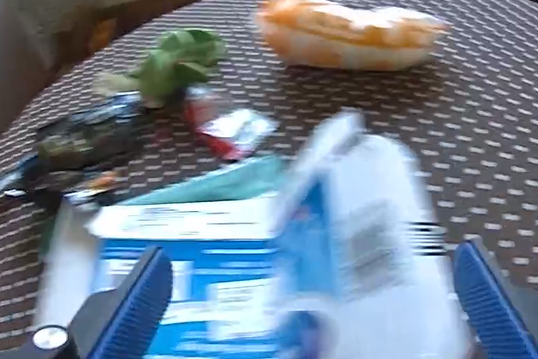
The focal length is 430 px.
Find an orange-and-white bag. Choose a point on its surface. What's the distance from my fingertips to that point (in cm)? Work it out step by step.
Where the fingertips would meet: at (313, 256), depth ≈ 12.9 cm
Orange-and-white bag: at (351, 34), depth ≈ 27.7 cm
Ahead = object depth - fingertip depth = 27.7 - 12.9 = 14.8 cm
Right of the fingertips ≈ 2.6 cm
Down from the fingertips ≈ -10.3 cm
Total distance = √(ahead² + right² + down²) = √(14.8² + 2.6² + (-10.3)²) = 18.2 cm
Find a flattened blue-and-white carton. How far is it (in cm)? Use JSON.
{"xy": [238, 298], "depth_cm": 18.6}
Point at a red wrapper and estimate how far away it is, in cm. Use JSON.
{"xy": [231, 129], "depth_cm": 27.7}
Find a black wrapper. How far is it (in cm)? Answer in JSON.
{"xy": [77, 143], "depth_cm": 27.8}
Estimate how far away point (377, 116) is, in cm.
26.7
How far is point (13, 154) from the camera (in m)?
0.310
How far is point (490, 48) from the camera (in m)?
0.300
